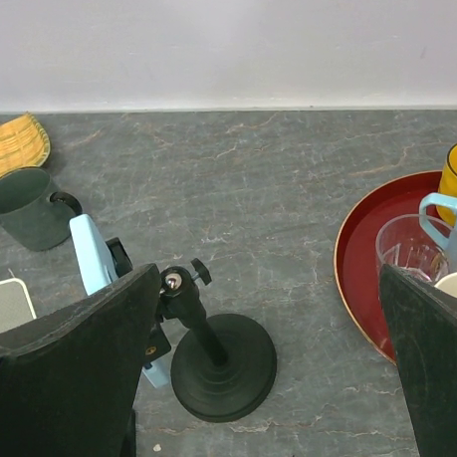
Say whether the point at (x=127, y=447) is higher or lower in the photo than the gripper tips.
lower
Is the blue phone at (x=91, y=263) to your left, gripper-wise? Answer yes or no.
yes
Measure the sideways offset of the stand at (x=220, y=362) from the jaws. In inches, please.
left: 2
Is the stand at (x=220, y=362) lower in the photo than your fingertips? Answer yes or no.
yes
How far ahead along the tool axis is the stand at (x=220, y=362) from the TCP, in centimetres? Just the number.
6
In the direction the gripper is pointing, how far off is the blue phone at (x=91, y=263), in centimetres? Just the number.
5
